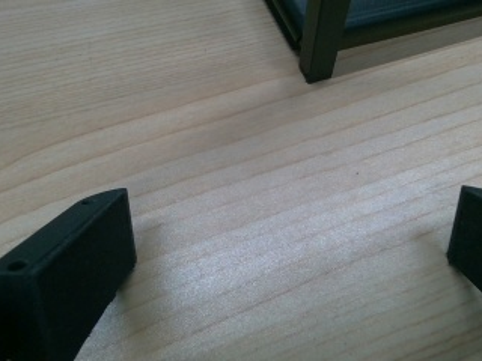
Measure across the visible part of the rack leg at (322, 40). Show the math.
Actual size ≈ 1.1 cm
Edge pixels: (302, 37), (339, 43)
Size in the image = √((339 − 302)² + (43 − 37)²) = 37 px
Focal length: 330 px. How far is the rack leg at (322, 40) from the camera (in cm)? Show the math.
Depth = focal length × actual size / size in the image = 330 × 1.1 / 37 = 9.8 cm
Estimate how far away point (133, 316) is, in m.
0.076
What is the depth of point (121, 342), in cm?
7.4
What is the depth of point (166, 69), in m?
0.108
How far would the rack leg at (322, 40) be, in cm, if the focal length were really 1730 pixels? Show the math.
Depth = focal length × actual size / size in the image = 1730 × 1.1 / 37 = 51.4 cm
